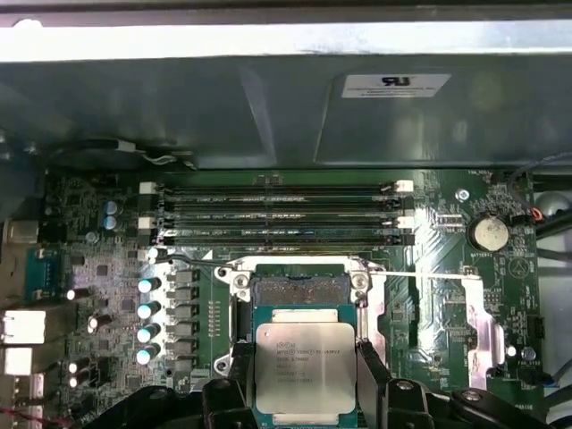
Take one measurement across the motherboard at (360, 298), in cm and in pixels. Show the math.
Physical size ~ 27.8 cm
Edge pixels: (68, 298), (538, 298)
Apparent size = 538 - 68 = 470 px
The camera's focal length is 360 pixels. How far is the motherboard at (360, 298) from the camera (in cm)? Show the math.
Distance from the camera = focal length * physical size / apparent size = 360 * 27.8 / 470 = 21.3 cm
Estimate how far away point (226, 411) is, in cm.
9.2
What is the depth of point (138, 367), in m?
0.213
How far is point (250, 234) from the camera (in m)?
0.216
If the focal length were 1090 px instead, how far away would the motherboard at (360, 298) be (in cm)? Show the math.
Distance from the camera = focal length * physical size / apparent size = 1090 * 27.8 / 470 = 64.5 cm
